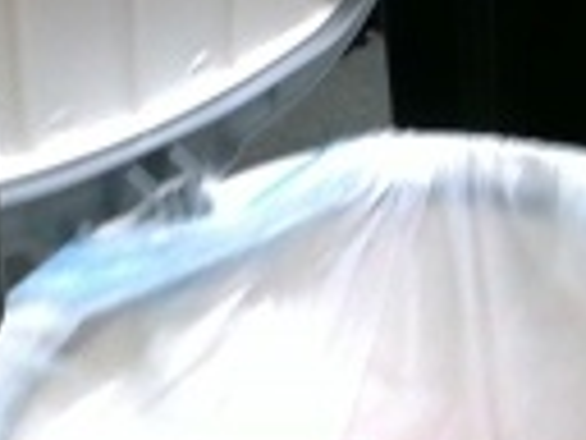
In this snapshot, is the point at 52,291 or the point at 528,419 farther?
the point at 528,419

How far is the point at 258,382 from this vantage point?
29.0cm

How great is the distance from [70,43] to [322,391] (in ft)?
0.43

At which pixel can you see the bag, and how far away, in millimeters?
(386, 401), 312 millimeters

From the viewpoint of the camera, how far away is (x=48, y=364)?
0.24 meters

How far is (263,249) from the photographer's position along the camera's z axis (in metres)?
0.28

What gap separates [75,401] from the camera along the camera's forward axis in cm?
24.8

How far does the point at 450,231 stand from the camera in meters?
0.30

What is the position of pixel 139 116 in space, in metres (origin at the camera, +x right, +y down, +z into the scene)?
(-0.041, -0.028, 0.263)

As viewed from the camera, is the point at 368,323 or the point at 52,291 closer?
the point at 52,291

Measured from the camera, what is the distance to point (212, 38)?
270 mm

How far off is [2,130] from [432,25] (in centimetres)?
135.9

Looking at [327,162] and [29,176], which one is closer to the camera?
[29,176]

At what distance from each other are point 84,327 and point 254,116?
8.2 centimetres

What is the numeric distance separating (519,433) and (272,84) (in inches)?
5.06

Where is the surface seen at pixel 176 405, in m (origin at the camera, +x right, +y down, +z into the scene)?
(-0.032, 0.049, 0.273)

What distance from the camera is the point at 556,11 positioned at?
4.851 ft

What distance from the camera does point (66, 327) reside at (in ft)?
0.79
